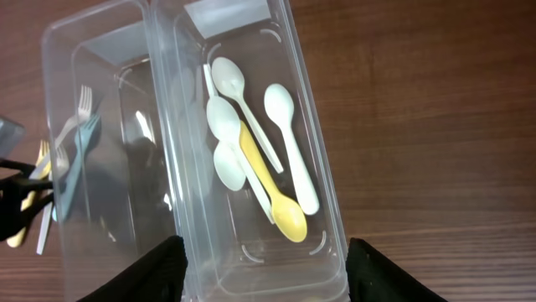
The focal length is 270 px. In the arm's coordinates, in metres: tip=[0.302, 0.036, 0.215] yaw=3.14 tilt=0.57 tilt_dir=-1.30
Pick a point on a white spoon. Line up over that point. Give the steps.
White spoon: at (278, 101)
Spot straight below the gripper: (298, 203)
Offset right in the picture ≈ -0.021 m
Offset up in the picture ≈ 0.115 m
Picture right, in the arm's axes = (cos(yaw), sin(yaw)) = (cos(3.14), sin(3.14)) = (-1.000, 0.002)
Picture up, in the arm's axes = (-sin(yaw), cos(yaw)) = (-0.002, -1.000)
Move = offset right × picture right + offset up × picture up = -0.021 × (-1.000, 0.002) + 0.115 × (-0.002, -1.000) = (0.021, -0.115) m
Goal = tip + move = (0.302, 0.036) + (0.021, -0.115) = (0.323, -0.079) m
Distance to move = √(0.021² + (-0.115)²) = 0.117 m
Lined up to begin with (within 0.02 m)? 0.117 ≥ 0.02, so no
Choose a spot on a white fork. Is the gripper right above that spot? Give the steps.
White fork: at (86, 92)
Spot straight below the gripper: (298, 203)
Offset right in the picture ≈ -0.306 m
Offset up in the picture ≈ 0.152 m
Picture right, in the arm's axes = (cos(yaw), sin(yaw)) = (cos(3.14), sin(3.14)) = (-1.000, 0.002)
Picture up, in the arm's axes = (-sin(yaw), cos(yaw)) = (-0.002, -1.000)
Move = offset right × picture right + offset up × picture up = -0.306 × (-1.000, 0.002) + 0.152 × (-0.002, -1.000) = (0.306, -0.153) m
Goal = tip + move = (0.302, 0.036) + (0.306, -0.153) = (0.608, -0.117) m
Distance to move = √(0.306² + (-0.153)²) = 0.342 m
Lined up (within 0.02 m)? 0.342 ≥ 0.02, so no
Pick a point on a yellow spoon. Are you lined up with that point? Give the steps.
Yellow spoon: at (287, 213)
Spot straight below the gripper: (298, 203)
Offset right in the picture ≈ -0.012 m
Offset up in the picture ≈ -0.011 m
Picture right, in the arm's axes = (cos(yaw), sin(yaw)) = (cos(3.14), sin(3.14)) = (-1.000, 0.002)
Picture up, in the arm's axes = (-sin(yaw), cos(yaw)) = (-0.002, -1.000)
Move = offset right × picture right + offset up × picture up = -0.012 × (-1.000, 0.002) + (-0.011) × (-0.002, -1.000) = (0.012, 0.011) m
Goal = tip + move = (0.302, 0.036) + (0.012, 0.011) = (0.314, 0.047) m
Distance to move = √(0.012² + 0.011²) = 0.016 m
Lined up (within 0.02 m)? 0.016 < 0.02, so yes
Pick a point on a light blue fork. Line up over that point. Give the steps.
Light blue fork: at (86, 130)
Spot straight below the gripper: (298, 203)
Offset right in the picture ≈ -0.301 m
Offset up in the picture ≈ 0.096 m
Picture right, in the arm's axes = (cos(yaw), sin(yaw)) = (cos(3.14), sin(3.14)) = (-1.000, 0.002)
Picture up, in the arm's axes = (-sin(yaw), cos(yaw)) = (-0.002, -1.000)
Move = offset right × picture right + offset up × picture up = -0.301 × (-1.000, 0.002) + 0.096 × (-0.002, -1.000) = (0.301, -0.097) m
Goal = tip + move = (0.302, 0.036) + (0.301, -0.097) = (0.603, -0.061) m
Distance to move = √(0.301² + (-0.097)²) = 0.316 m
Lined up to begin with (within 0.02 m)? 0.316 ≥ 0.02, so no
